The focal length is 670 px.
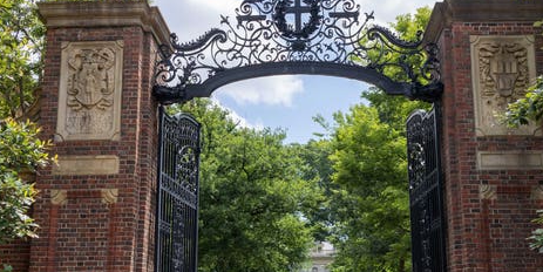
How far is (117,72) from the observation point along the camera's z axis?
9.29 meters

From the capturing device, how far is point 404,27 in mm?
21524

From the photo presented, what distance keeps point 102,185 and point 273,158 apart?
2039 cm

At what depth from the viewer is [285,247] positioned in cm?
2814

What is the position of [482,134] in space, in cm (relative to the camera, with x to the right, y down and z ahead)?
(279, -2, 876)

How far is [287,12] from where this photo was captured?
385 inches

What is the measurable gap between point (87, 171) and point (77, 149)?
1.14 feet

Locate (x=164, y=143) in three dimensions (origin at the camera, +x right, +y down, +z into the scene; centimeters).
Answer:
(-155, 11, 988)

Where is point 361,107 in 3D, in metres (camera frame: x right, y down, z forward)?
(3.17, -1.01, 23.49)

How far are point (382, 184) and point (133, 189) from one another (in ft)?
44.6

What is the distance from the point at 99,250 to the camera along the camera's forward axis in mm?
8720

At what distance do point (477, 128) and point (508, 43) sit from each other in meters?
1.28

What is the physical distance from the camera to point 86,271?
8.68 m

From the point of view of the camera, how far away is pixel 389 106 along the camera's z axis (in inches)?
904

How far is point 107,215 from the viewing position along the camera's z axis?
348 inches

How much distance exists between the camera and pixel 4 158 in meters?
7.63

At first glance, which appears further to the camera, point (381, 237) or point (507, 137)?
point (381, 237)

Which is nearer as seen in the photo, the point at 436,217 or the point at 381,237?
the point at 436,217

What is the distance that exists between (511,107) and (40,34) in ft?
42.3

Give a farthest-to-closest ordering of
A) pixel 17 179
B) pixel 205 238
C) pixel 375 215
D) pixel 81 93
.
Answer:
pixel 205 238 > pixel 375 215 > pixel 81 93 > pixel 17 179

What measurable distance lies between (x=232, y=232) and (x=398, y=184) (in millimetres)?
7960

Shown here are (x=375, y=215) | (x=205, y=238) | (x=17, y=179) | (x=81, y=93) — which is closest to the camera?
(x=17, y=179)
